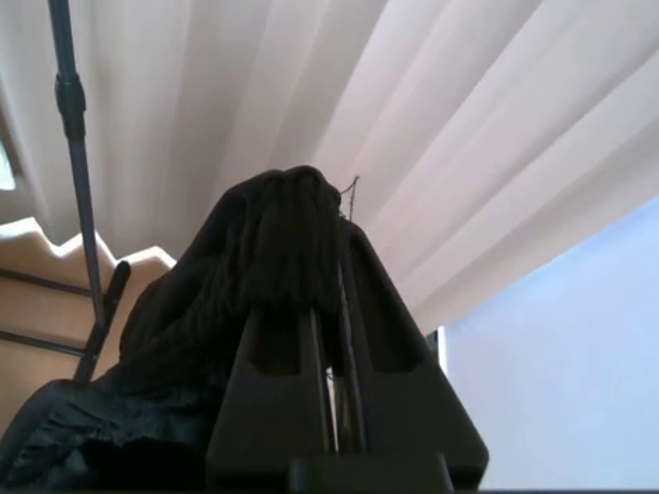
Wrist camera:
**Is it point (108,319) or point (451,344) that's closer to the camera?**
Point (108,319).

**Point (590,84) or point (523,312): which one is nearer the camera?**
Point (590,84).

**Where along the depth axis is point (554,397), counting from the camera (cm)? Round it.**
101 centimeters.

**Please report the distance between the lens and point (455,230). Answer in cm. Round it.**
106 centimeters.

**What depth would a depth sensor at the camera report for point (479,91) (cm)? Round it.**
73 centimeters.

